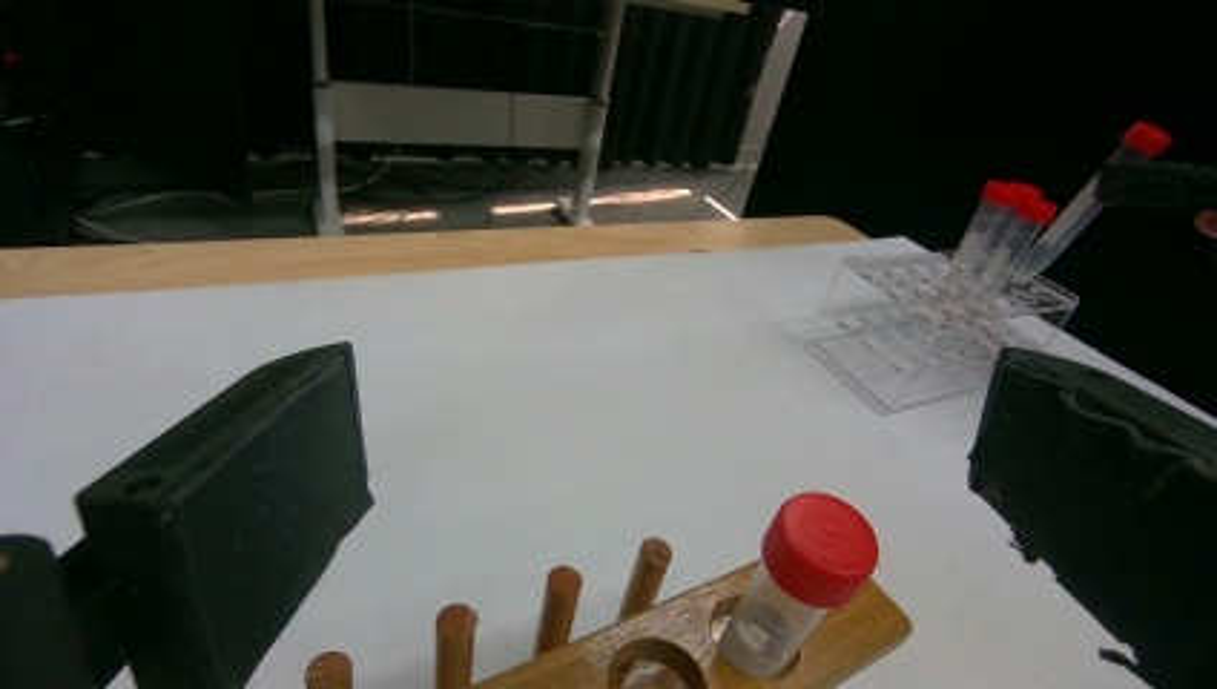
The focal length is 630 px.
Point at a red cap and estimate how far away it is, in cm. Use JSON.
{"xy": [822, 544], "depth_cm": 12.3}
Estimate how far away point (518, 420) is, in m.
0.327
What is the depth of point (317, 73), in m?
1.452
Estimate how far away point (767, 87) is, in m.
2.738
